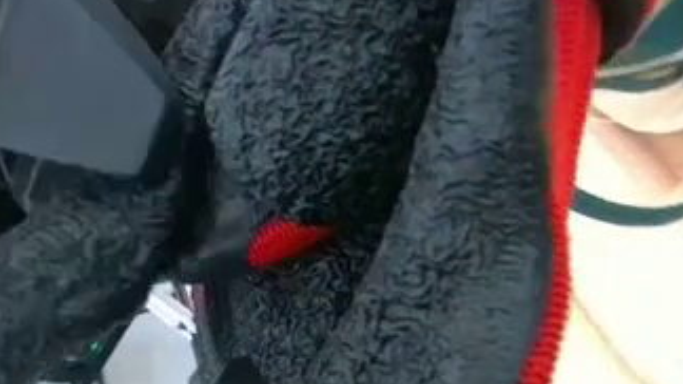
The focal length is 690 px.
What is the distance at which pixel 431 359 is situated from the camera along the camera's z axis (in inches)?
2.90

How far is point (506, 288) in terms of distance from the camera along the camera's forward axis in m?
0.07

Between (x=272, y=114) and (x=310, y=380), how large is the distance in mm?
35

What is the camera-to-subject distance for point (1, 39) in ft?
0.32

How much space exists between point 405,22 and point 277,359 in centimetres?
4.7

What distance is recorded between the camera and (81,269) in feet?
0.33

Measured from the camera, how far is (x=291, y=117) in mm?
91

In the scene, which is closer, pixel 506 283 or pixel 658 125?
pixel 506 283

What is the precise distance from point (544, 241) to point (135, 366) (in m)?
2.79

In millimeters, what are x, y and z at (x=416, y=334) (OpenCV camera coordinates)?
(8, 16, 76)

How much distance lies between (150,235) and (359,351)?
0.128 ft

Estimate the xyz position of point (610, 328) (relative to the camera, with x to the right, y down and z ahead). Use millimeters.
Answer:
(141, 74, 390)

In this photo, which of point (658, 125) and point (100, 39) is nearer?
point (100, 39)

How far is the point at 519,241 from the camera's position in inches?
2.98

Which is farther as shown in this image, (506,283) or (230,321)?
(230,321)

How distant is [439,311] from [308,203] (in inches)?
0.98

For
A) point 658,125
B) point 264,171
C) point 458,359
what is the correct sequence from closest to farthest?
point 458,359 < point 264,171 < point 658,125

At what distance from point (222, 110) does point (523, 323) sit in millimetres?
48

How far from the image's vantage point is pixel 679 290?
0.37 meters

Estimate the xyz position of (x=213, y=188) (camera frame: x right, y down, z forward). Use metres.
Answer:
(-0.019, 0.000, 0.101)

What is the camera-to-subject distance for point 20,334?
0.10 meters

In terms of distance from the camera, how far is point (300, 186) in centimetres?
9.2

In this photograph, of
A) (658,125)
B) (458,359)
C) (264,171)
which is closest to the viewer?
(458,359)
